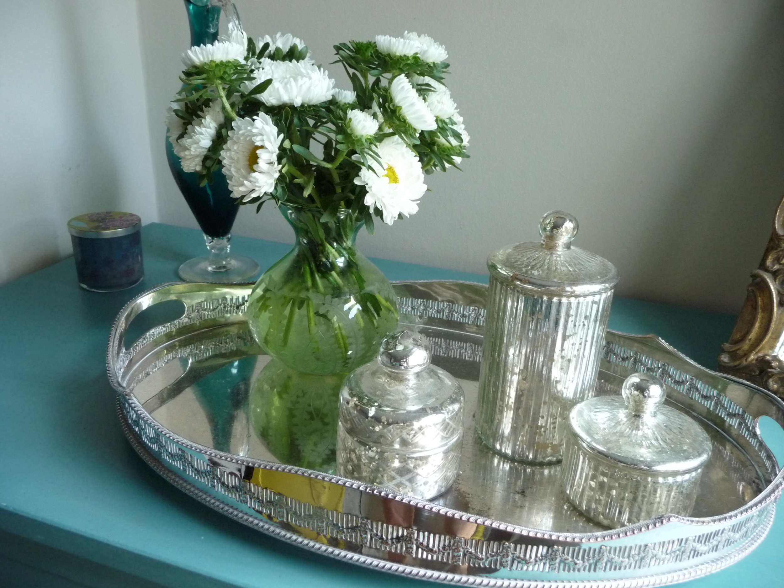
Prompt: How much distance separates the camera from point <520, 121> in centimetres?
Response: roughly 100.0 cm

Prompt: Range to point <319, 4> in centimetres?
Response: roughly 102.5 cm

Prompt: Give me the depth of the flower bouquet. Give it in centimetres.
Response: roughly 71.8 cm

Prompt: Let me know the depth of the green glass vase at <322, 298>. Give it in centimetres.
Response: roughly 76.9 cm

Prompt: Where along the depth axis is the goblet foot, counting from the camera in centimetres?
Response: roughly 104.7 cm

